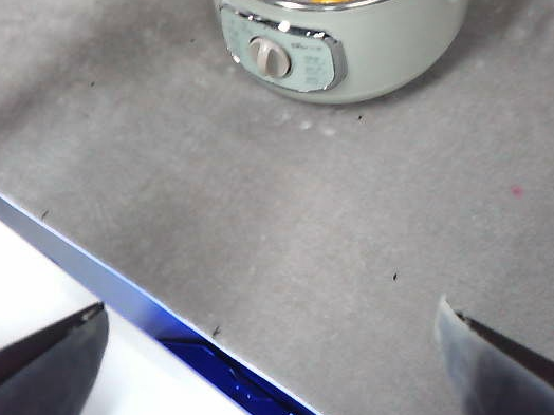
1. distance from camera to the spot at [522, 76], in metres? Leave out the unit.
0.46
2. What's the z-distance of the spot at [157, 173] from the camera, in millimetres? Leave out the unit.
481
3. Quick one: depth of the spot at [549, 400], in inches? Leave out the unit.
3
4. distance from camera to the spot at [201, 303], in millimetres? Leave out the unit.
421
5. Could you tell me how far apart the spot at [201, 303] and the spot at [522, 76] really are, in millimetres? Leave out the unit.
373
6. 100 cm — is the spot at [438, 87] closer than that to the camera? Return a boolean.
true
